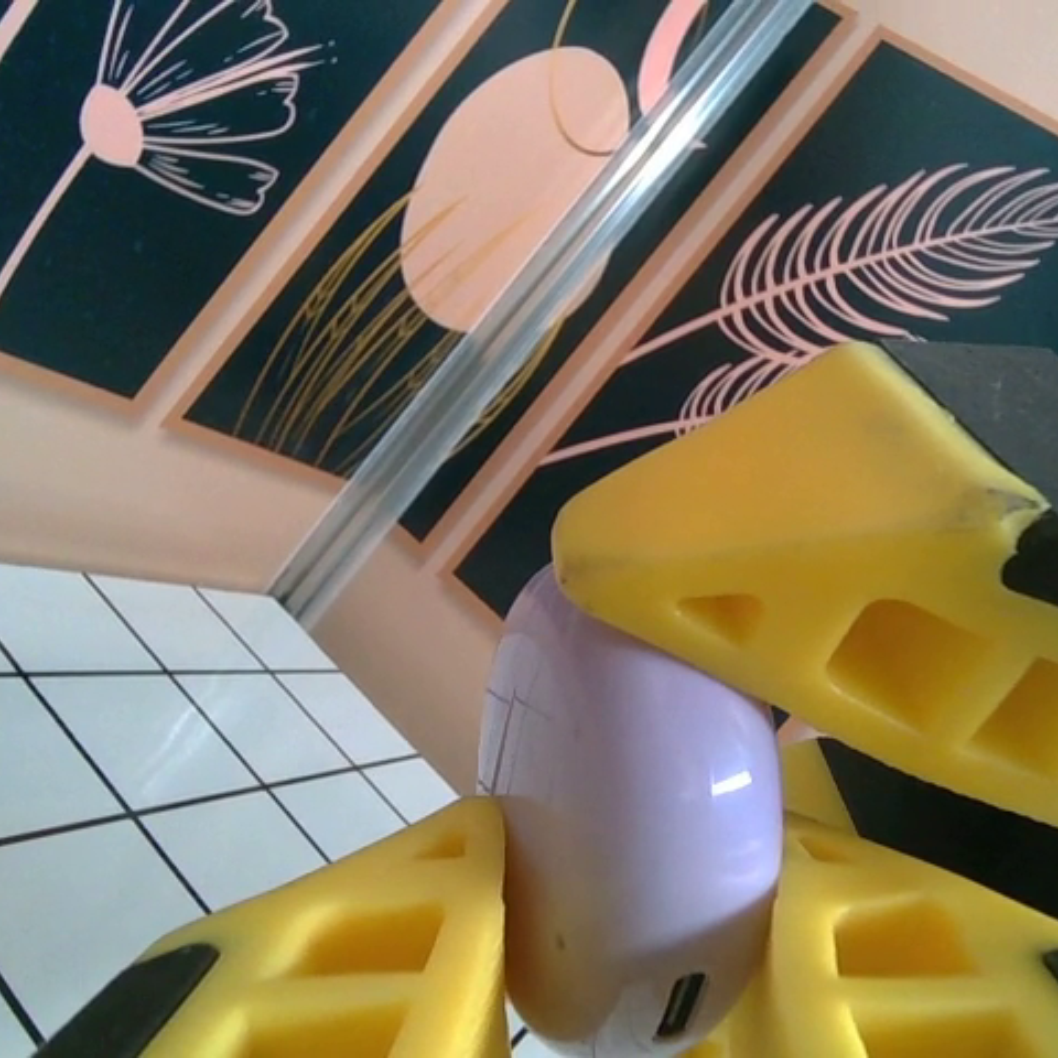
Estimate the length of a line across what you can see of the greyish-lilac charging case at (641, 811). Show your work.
Actual size ≈ 2.5 cm
Opposite edges: (503, 811), (783, 811)
Apparent size = 783 − 503 = 280 px
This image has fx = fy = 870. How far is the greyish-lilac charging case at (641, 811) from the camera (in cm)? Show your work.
Depth = focal length × actual size / apparent size = 870 × 2.5 / 280 = 7.8 cm
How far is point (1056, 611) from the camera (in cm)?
6.4
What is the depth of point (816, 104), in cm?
77.1
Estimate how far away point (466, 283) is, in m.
0.739
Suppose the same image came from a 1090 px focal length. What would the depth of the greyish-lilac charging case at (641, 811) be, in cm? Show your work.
Depth = focal length × actual size / apparent size = 1090 × 2.5 / 280 = 9.7 cm
